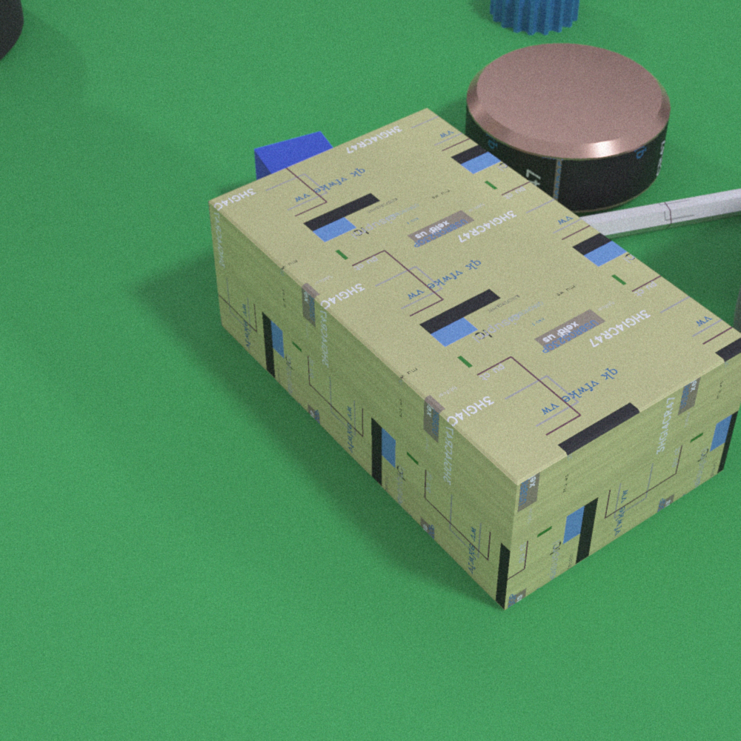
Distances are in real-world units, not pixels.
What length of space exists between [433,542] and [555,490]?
60mm

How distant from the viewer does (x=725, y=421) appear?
0.447 m

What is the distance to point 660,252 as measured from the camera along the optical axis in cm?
55.4

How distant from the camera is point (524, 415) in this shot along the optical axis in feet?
1.330

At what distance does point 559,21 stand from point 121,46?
0.214 m

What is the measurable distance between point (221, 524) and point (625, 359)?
0.142 metres

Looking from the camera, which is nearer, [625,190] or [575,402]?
[575,402]

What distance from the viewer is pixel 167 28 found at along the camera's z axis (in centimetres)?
68.3

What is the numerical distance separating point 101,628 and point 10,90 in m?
0.316

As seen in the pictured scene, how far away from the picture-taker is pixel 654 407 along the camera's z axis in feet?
1.349

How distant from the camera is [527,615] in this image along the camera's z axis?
427mm

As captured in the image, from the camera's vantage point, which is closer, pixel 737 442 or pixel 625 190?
pixel 737 442

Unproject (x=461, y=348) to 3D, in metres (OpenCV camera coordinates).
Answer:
(0.028, -0.007, 0.426)

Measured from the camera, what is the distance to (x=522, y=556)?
414 mm

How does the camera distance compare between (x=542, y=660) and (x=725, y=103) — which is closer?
(x=542, y=660)

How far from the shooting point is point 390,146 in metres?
0.505

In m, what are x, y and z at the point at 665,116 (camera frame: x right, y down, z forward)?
(0.121, -0.104, 0.567)
